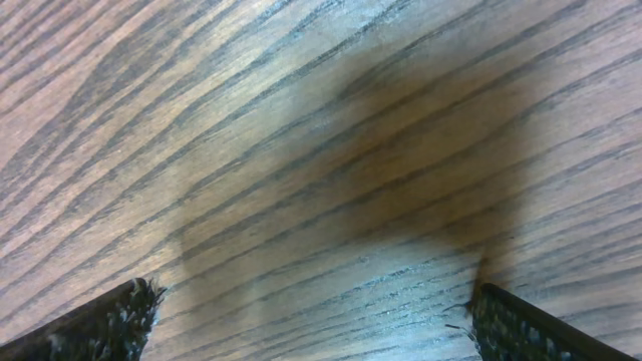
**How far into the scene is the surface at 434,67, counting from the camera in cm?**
8.4 centimeters

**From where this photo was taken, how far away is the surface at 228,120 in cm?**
9.8 centimeters

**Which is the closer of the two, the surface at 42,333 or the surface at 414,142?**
the surface at 42,333

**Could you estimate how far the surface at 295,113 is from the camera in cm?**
9.4 centimeters

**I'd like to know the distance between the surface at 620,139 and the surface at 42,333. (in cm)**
13.5 centimeters

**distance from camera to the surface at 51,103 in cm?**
10.8 centimeters

